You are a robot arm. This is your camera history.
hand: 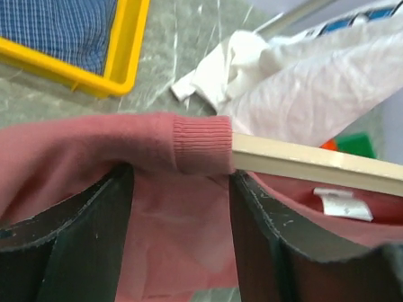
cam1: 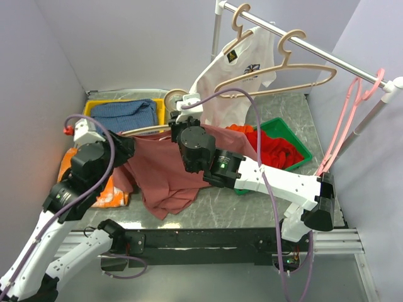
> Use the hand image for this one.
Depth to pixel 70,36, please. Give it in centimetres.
41.6 centimeters
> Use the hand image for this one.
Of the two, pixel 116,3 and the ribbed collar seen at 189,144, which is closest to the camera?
the ribbed collar seen at 189,144
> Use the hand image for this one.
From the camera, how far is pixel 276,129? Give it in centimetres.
37.3 centimeters
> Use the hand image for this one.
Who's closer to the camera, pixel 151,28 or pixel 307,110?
pixel 307,110
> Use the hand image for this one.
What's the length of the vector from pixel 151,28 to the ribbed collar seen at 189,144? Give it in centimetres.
49.1 centimeters
